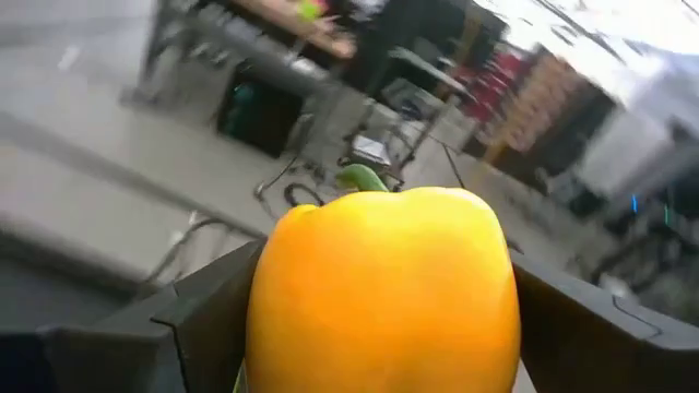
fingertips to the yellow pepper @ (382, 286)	37 millimetres.
